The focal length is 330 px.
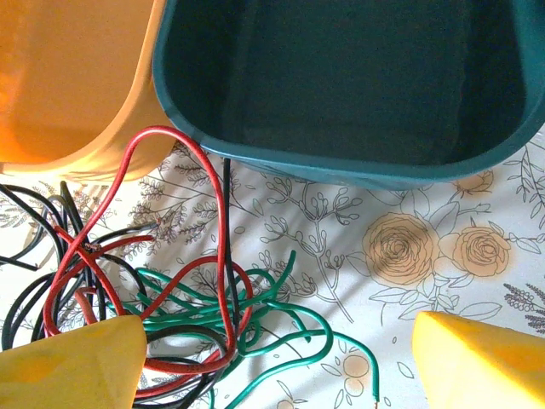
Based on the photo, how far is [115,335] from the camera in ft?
0.256

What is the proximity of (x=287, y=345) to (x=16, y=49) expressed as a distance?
0.912ft

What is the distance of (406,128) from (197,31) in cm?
12.4

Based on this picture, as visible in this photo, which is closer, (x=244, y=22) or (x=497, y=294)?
(x=497, y=294)

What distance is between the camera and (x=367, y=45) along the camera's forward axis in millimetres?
201

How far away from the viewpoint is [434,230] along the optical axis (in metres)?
0.177

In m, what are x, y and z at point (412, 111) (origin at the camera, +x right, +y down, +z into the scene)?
(0.078, -0.053, 0.188)

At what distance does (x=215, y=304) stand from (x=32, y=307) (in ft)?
0.388

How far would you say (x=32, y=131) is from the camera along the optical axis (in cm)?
22.9

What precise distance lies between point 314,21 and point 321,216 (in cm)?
12.5

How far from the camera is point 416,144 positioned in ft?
0.604

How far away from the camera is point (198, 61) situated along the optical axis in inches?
6.86

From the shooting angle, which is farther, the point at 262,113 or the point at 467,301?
the point at 262,113

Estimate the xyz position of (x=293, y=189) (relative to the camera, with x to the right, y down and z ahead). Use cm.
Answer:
(1.1, -0.9, 19.4)

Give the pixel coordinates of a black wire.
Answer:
[226,192]

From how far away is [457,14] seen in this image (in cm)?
19.5

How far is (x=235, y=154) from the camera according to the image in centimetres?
13.2
